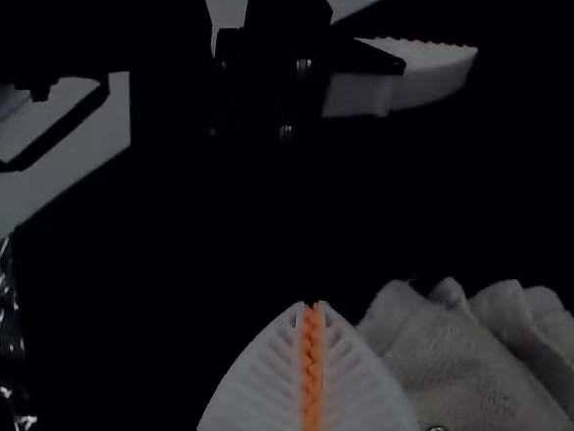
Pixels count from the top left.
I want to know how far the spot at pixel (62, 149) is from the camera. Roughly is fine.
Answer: Around 46 cm
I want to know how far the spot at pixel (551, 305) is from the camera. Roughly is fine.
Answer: Around 19 cm
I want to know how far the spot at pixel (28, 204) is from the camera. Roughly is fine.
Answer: Around 43 cm
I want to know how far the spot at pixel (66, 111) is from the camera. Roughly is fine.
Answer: Around 50 cm
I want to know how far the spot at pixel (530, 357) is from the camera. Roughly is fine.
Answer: Around 17 cm
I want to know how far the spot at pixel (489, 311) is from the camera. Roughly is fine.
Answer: Around 18 cm
